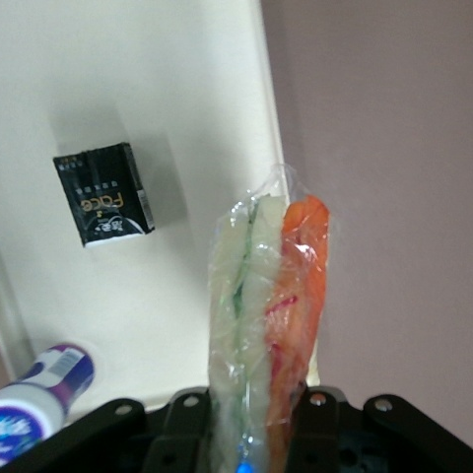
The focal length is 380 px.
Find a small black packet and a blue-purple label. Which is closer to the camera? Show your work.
Small black packet: pixel (103, 194), depth ≈ 28.8 cm
Blue-purple label: pixel (23, 414), depth ≈ 26.1 cm
Depths: 26.1 < 28.8
Answer: blue-purple label
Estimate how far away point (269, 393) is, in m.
0.110
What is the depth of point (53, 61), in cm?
29.2
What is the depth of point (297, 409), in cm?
10.8
